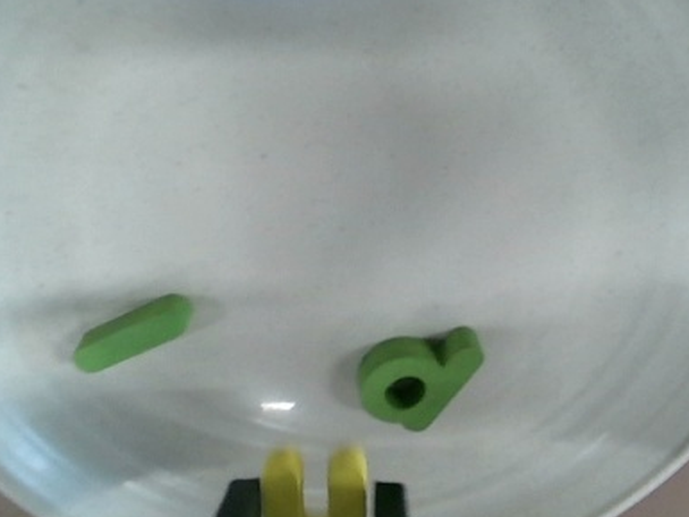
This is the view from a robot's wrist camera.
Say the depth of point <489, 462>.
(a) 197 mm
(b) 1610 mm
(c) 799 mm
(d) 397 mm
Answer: (a)
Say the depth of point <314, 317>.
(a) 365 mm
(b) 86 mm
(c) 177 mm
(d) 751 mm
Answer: (c)
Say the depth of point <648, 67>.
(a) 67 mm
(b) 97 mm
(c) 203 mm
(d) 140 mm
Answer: (d)
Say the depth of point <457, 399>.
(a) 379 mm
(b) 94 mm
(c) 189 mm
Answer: (c)
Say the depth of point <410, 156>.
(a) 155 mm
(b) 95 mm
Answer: (a)
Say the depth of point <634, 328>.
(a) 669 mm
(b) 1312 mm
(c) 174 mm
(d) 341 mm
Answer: (c)
